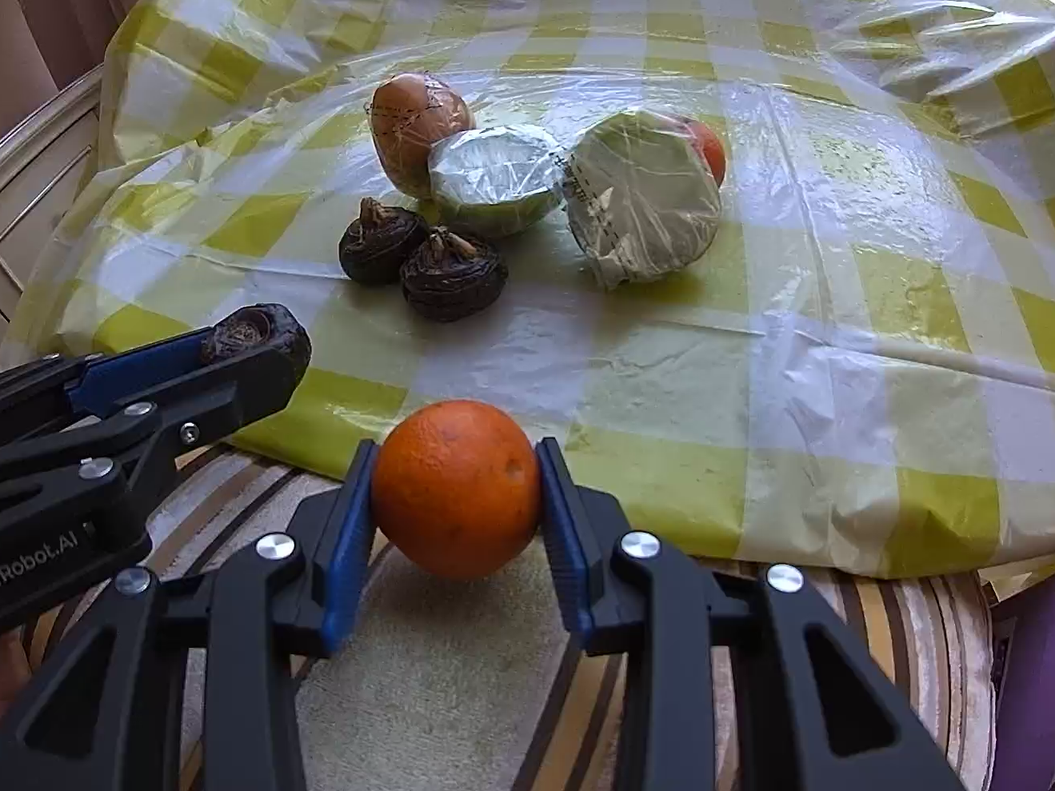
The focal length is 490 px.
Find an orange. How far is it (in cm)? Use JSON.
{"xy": [455, 493], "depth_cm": 9.4}
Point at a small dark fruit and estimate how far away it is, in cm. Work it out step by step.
Position in the image: (451, 277)
Edges: (421, 314), (484, 240)
Apparent size = √((484 - 421)² + (314 - 240)²) = 97 px
Physical size ≈ 3.7 cm
Depth = focal length · physical size / apparent size = 490 · 3.7 / 97 = 18.7 cm
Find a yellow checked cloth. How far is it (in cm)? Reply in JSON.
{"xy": [864, 385], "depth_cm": 12.8}
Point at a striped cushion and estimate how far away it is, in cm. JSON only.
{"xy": [460, 721], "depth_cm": 9.1}
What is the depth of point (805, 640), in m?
0.050
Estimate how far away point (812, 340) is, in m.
0.144
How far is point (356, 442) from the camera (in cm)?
15.7
